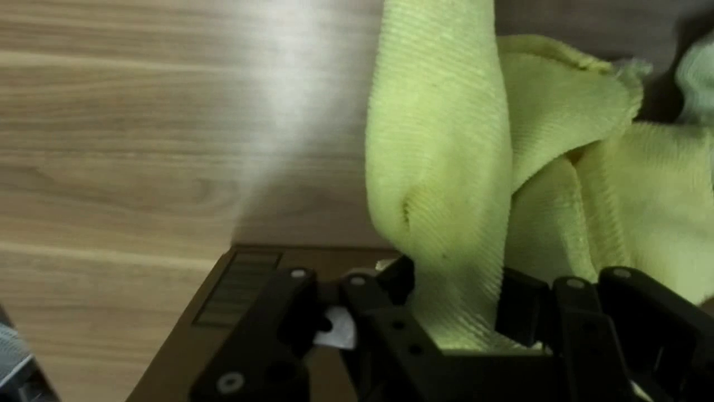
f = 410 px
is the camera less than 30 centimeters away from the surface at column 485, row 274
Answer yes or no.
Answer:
yes
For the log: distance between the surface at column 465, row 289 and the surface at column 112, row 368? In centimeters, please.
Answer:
They're about 44.7 centimeters apart.
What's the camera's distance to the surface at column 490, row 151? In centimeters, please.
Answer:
I'd estimate 13.4 centimeters.
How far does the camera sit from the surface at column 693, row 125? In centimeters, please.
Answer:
Close to 21.3 centimeters.
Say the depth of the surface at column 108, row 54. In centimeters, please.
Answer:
The camera is 25.8 centimeters from the surface at column 108, row 54.
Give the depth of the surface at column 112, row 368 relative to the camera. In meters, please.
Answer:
I'd estimate 0.435 meters.
